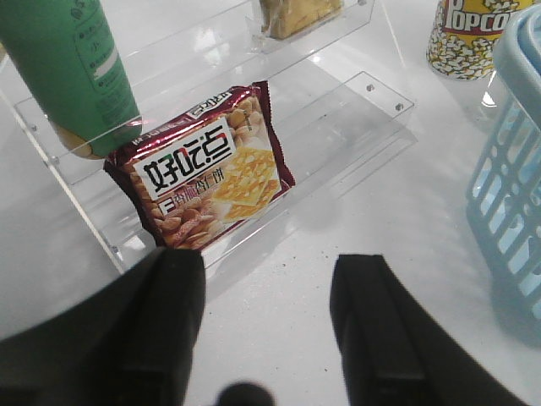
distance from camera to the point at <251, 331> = 0.347 metres
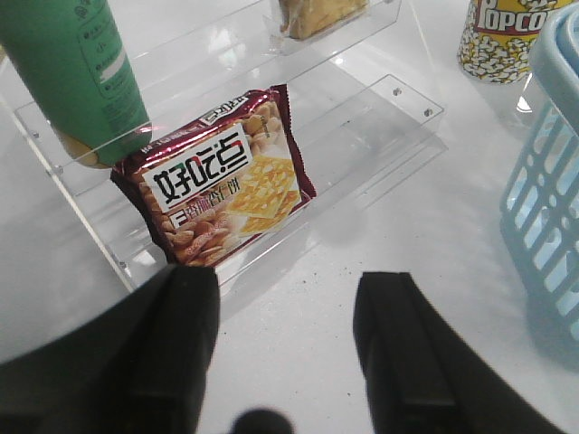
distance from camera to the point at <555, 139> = 0.300 metres
